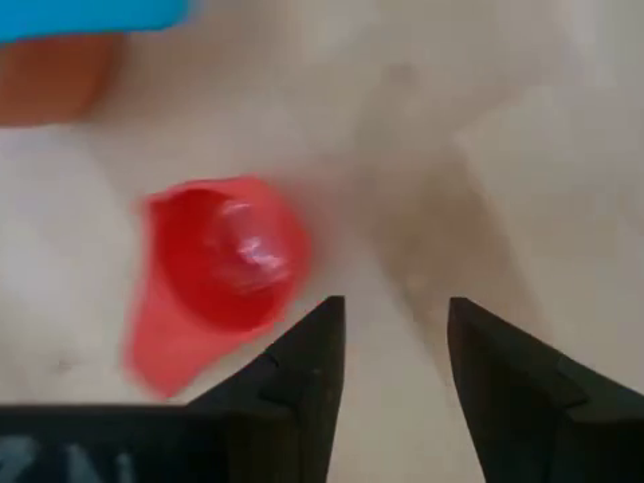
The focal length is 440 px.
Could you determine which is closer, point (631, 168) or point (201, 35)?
point (631, 168)

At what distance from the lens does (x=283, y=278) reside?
168 millimetres

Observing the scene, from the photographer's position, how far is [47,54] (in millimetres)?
150

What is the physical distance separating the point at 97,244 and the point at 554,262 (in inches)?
7.85

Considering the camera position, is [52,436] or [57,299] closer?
[52,436]

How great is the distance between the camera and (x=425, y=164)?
15.8 centimetres

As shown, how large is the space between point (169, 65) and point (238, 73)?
0.03 meters

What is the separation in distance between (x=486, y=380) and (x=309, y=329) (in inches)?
1.33

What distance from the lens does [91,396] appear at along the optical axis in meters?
0.24

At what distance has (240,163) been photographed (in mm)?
180

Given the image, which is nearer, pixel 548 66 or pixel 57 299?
pixel 548 66

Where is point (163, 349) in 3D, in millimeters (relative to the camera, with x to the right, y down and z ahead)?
(-65, 45, 186)

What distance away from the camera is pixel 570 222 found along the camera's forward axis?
0.482 feet

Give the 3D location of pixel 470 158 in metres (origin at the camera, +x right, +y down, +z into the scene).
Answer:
(0.054, -0.030, 0.153)

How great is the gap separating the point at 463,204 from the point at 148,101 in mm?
135

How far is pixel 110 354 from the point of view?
0.745ft

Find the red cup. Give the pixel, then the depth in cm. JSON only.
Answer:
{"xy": [219, 270], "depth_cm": 17.9}

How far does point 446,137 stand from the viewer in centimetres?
15.4
